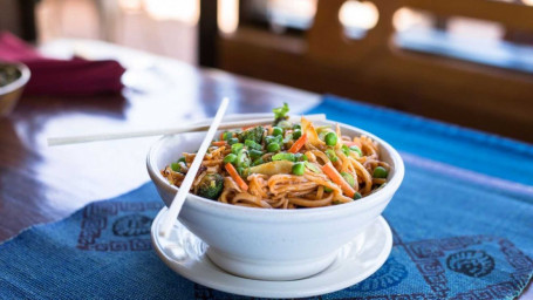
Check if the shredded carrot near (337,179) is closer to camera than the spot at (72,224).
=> Yes
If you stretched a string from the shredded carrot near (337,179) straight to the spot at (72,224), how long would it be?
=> 23.0 centimetres
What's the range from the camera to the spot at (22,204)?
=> 74.6 centimetres
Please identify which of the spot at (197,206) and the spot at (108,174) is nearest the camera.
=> The spot at (197,206)
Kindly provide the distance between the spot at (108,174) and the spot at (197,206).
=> 26.1 centimetres
